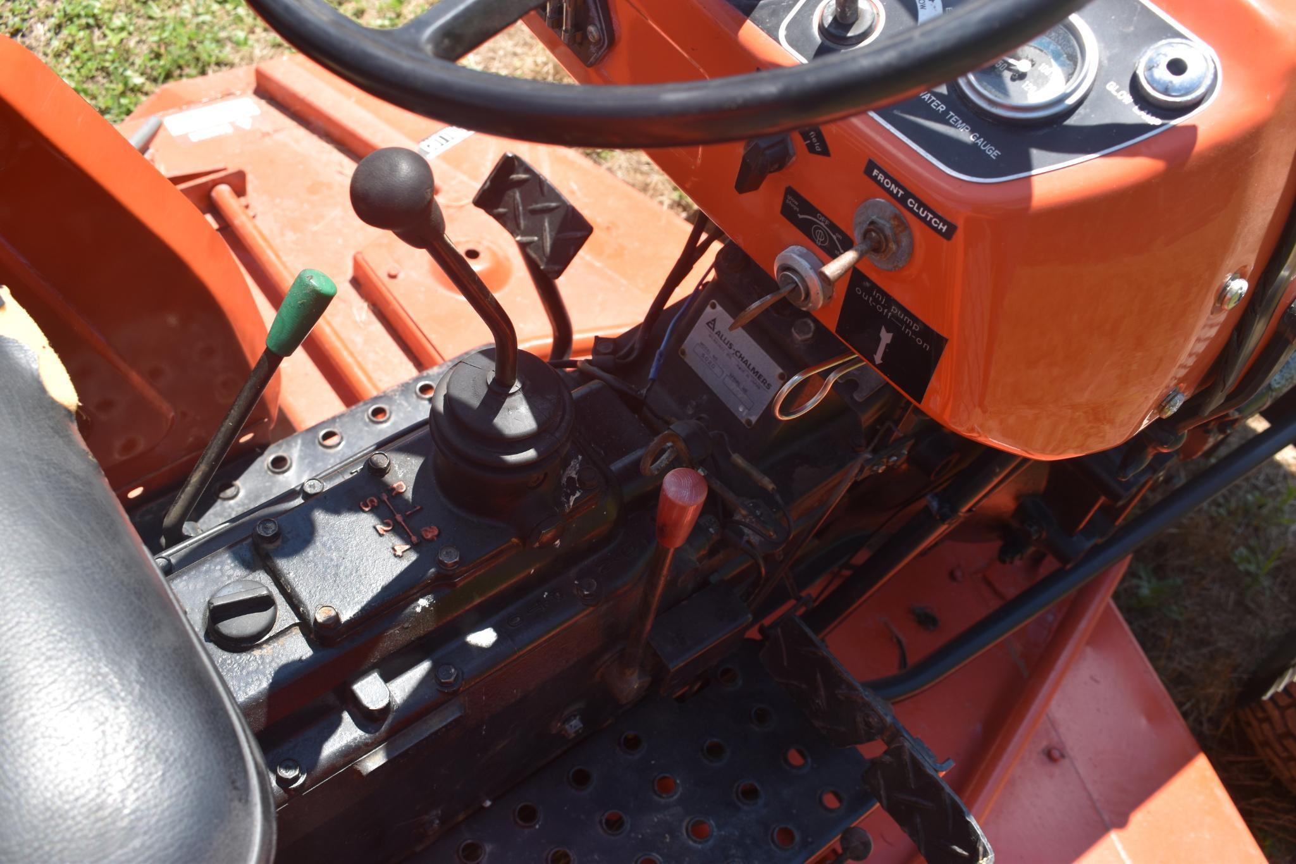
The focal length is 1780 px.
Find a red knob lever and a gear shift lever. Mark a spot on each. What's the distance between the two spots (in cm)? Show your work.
Red knob lever: at (679, 505), depth ≈ 107.6 cm
Gear shift lever: at (486, 384), depth ≈ 112.3 cm
Offset across the image ≈ 14.2 cm
Depth offset = 112.3 − 107.6 = 4.7 cm
Straight-line distance = √(offset across the image² + depth offset²) = √(14.2² + 4.7²) = 15.0 cm
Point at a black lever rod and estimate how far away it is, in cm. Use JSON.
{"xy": [424, 228], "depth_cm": 102.7}
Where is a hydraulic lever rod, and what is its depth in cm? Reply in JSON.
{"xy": [253, 389], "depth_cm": 116.5}
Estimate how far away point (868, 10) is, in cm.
108.1
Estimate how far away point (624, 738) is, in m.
1.335
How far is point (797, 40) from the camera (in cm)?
108.7
